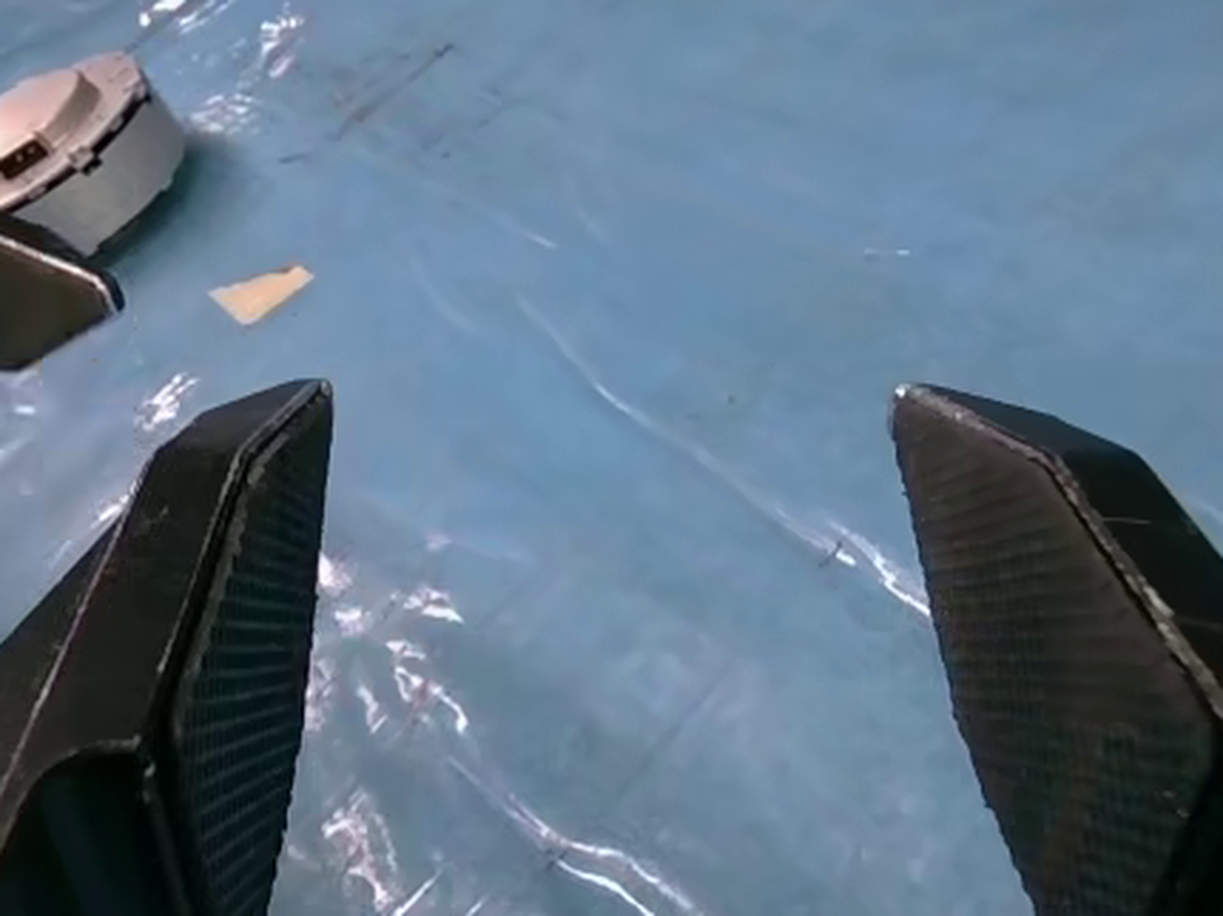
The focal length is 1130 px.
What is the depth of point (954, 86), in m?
0.27
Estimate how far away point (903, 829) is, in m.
0.16
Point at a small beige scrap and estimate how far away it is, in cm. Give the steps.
Pixel: (263, 294)
Opposite edges: (224, 309), (311, 280)
Apparent size = √((311 − 224)² + (309 − 280)²) = 92 px
Actual size ≈ 2.8 cm
Depth = focal length × actual size ÷ apparent size = 1130 × 2.8 ÷ 92 = 34.4 cm
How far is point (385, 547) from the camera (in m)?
0.23
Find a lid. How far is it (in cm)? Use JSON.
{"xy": [38, 118], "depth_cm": 37.4}
